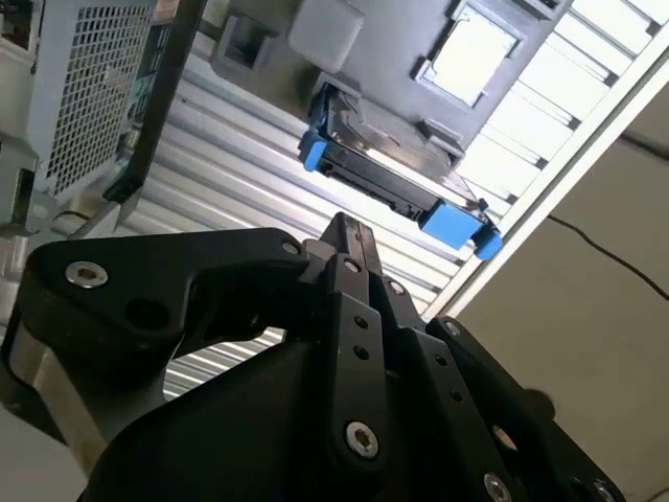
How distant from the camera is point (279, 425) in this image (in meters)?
0.068

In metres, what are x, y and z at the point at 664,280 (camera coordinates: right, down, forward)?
(1.143, 0.105, 1.415)

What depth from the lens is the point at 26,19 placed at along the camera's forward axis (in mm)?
160

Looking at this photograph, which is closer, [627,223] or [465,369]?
[465,369]

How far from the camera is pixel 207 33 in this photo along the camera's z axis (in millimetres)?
314

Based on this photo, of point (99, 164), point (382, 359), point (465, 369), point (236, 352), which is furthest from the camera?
point (236, 352)

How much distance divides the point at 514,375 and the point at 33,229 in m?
1.782

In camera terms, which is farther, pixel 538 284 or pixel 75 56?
pixel 538 284

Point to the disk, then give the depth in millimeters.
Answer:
(392, 179), 212 millimeters

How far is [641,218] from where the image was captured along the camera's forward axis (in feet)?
4.208

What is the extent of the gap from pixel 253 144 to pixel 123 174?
11.1 cm

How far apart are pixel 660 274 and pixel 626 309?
0.166 metres

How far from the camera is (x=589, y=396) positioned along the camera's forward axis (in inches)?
68.77

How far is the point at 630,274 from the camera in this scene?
4.611 ft

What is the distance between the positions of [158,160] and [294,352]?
1.100ft

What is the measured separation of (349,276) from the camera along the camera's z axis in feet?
0.366

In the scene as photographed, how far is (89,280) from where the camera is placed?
70mm

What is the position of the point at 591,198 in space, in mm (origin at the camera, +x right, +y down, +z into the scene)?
(781, -158, 1244)
